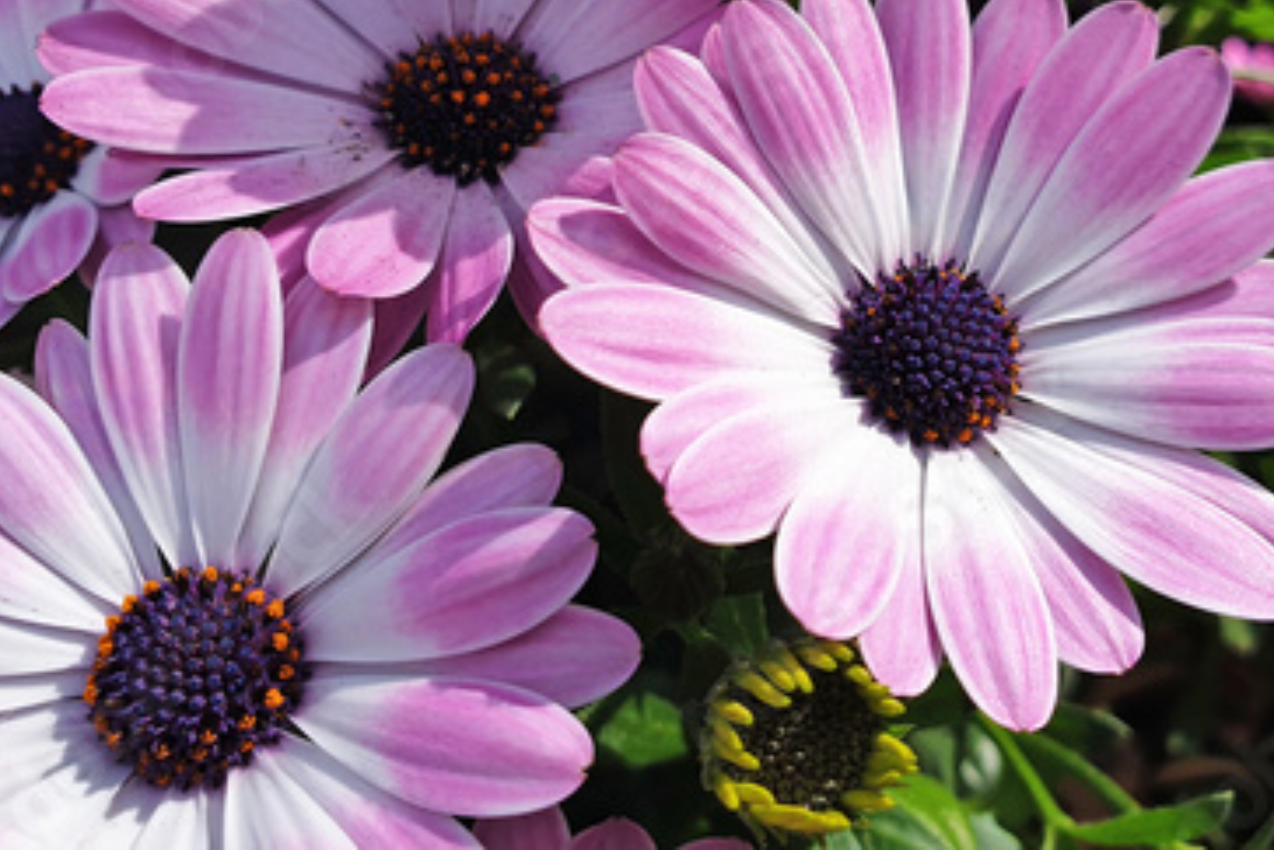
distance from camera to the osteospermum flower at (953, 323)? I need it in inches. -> It's 7.6 inches away.
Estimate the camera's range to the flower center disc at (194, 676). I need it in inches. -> Maybe 6.9 inches.
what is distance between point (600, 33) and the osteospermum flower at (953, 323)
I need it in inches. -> The distance is about 1.5 inches.
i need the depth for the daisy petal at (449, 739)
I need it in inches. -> 6.7 inches or so.
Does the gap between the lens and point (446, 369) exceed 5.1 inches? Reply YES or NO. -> YES
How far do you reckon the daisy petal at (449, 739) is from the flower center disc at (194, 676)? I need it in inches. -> 0.8 inches or so.
